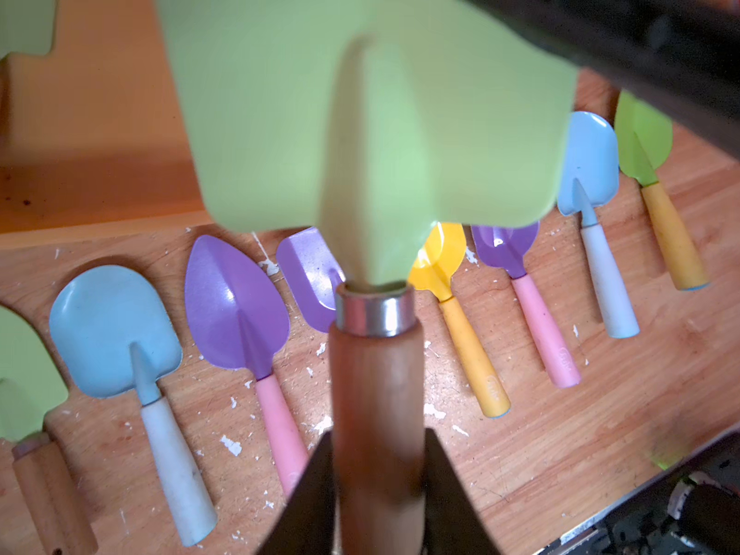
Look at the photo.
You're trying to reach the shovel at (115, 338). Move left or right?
left
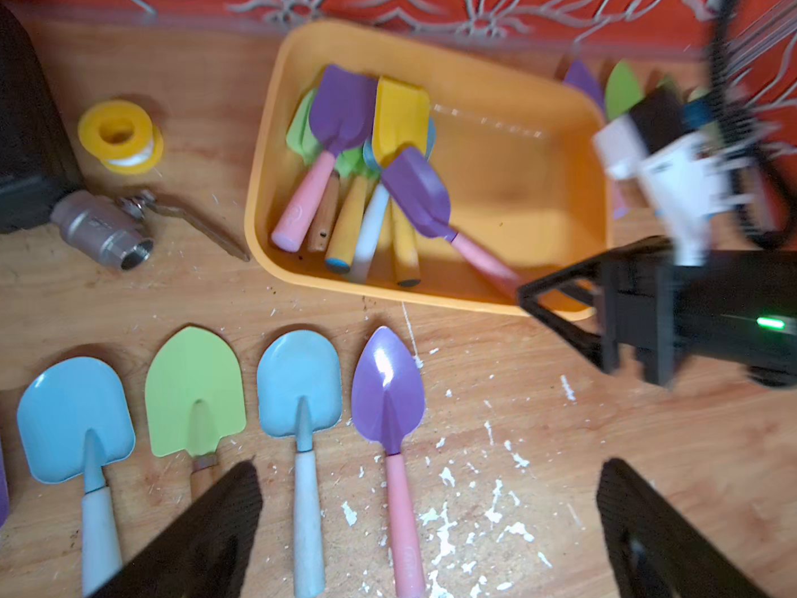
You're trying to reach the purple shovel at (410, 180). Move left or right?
left
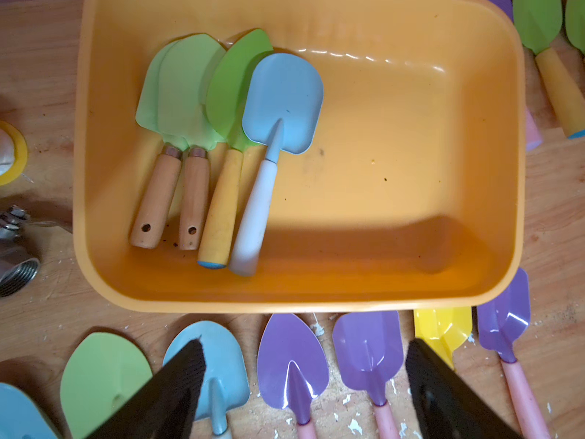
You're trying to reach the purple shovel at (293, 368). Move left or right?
left
